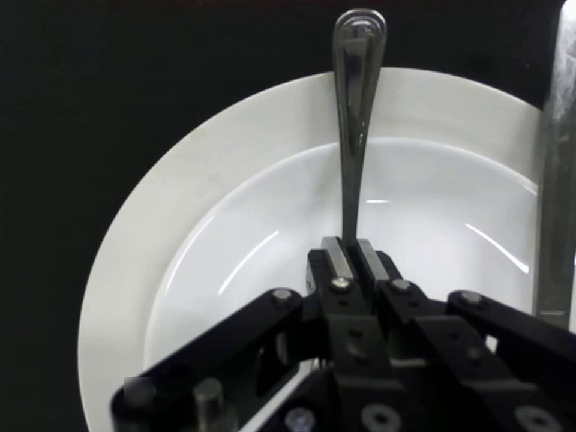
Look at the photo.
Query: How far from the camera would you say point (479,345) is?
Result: 9.5cm
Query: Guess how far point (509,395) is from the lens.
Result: 7.8cm
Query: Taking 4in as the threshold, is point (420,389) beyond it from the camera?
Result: no
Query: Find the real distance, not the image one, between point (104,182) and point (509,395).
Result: 16.8cm
